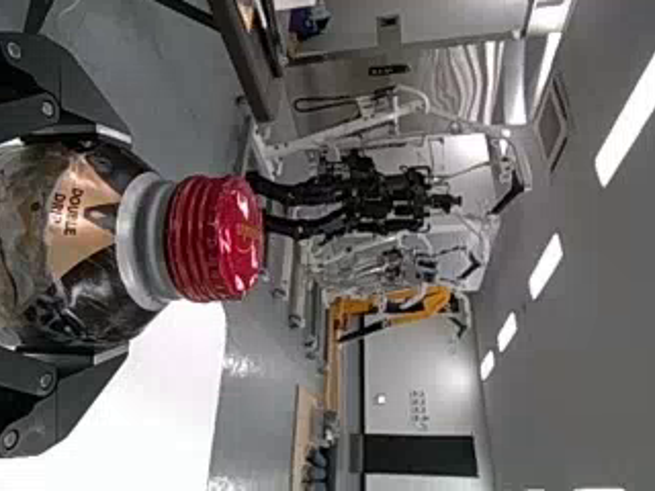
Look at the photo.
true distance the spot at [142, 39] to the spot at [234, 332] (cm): 174
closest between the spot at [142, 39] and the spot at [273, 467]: spot at [142, 39]
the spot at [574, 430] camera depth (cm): 465
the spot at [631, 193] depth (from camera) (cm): 333
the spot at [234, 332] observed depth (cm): 283
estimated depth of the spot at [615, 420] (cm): 376
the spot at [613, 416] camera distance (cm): 379
